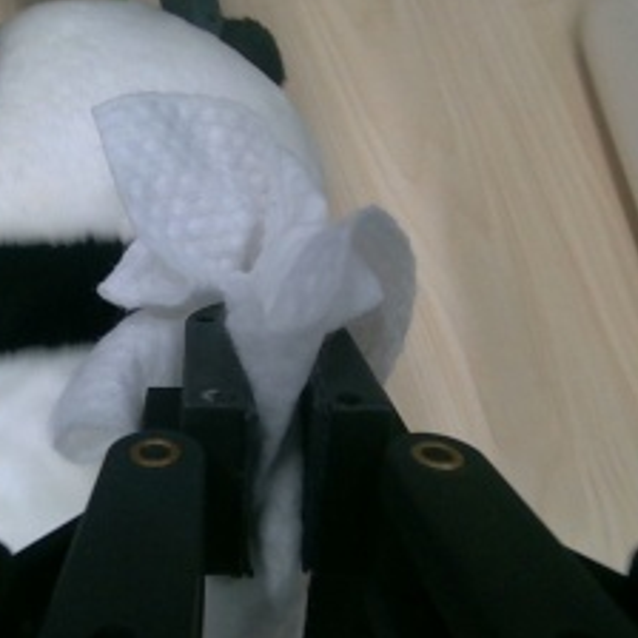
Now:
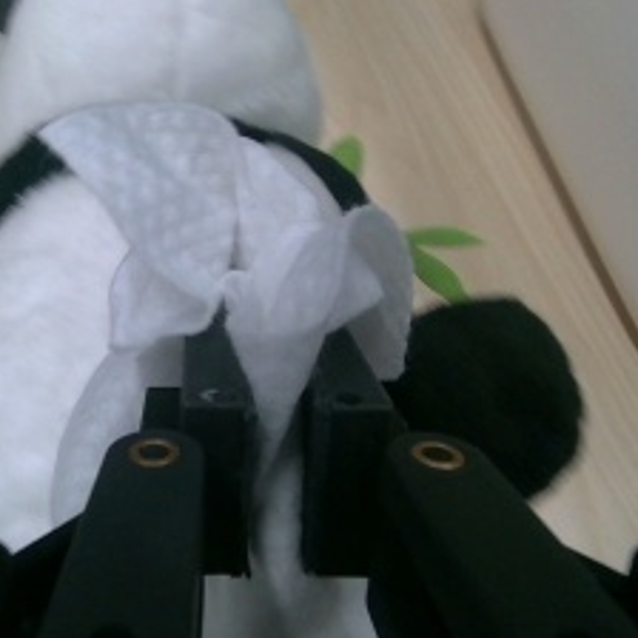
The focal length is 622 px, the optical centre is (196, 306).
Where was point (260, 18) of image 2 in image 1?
moved
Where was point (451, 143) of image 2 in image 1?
[527, 198]
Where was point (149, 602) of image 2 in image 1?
on the gripper
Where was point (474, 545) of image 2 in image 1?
on the gripper
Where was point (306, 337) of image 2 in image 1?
moved
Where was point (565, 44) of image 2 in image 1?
out of view
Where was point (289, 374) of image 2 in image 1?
moved
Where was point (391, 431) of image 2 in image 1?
on the gripper
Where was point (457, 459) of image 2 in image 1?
on the gripper
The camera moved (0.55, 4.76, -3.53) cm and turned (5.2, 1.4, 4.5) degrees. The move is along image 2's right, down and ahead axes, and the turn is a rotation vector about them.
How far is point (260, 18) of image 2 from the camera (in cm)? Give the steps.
Match in image 1: it moved, so can't triangulate
Depth ≈ 16.5 cm
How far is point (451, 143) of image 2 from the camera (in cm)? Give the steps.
Match in image 1: (527, 198)
Lens distortion: small
Corrected for the turn = (527, 198) rotated by (-5.2, -1.4, -4.5) degrees = (497, 232)
Parallax in y = 232 - 143 = 89 px
Pixels from centre = 232 - 306 = -74 px
Depth = (focal length * move down - pixels from centre * move ahead) / parallax = (622 * 4.76 - (-74) * (-3.53)) / 89 = (2960.72 - 261.22) / 89 = 2699.5 / 89 = 30.3 cm
